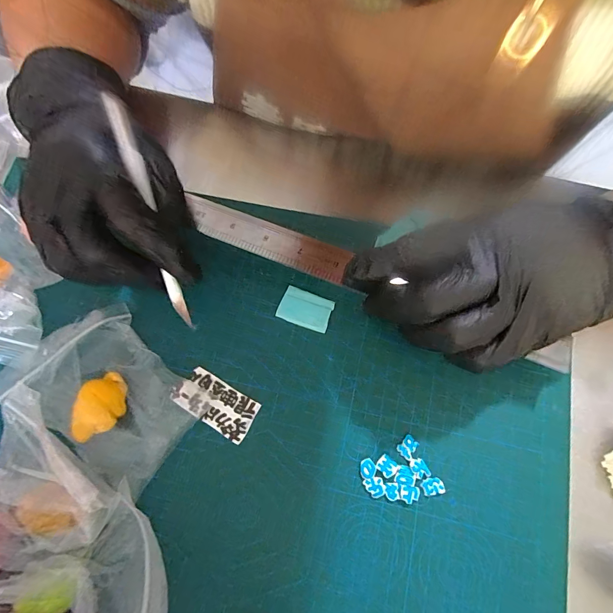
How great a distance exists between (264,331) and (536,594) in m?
0.220

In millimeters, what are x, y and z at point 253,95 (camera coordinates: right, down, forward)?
(-41, -163, 281)

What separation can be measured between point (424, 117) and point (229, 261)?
0.166 meters

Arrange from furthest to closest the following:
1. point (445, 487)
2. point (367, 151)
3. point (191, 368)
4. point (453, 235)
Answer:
point (367, 151) → point (191, 368) → point (445, 487) → point (453, 235)

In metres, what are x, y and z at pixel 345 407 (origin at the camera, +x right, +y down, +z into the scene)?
(0.026, 0.067, 0.240)

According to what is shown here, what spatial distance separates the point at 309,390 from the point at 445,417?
89mm

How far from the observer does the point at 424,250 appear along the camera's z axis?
19.7 centimetres

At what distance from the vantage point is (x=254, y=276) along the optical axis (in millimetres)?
272

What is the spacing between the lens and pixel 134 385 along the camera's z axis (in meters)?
0.246

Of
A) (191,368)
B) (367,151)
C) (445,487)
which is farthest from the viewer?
(367,151)

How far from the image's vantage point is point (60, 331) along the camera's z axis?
248mm

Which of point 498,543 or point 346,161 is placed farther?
point 346,161

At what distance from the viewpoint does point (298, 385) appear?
247 mm

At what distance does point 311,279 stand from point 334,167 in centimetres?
11.8

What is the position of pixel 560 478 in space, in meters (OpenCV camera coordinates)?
(0.152, 0.103, 0.218)

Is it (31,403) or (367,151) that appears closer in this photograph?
(31,403)

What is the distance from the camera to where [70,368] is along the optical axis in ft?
0.750

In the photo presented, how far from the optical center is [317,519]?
21.9cm

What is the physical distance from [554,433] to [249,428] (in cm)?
19.3

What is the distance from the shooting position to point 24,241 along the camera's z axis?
277 mm

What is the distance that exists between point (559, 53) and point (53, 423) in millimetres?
361

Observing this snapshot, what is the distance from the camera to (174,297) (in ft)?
0.749

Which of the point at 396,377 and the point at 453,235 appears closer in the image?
the point at 453,235
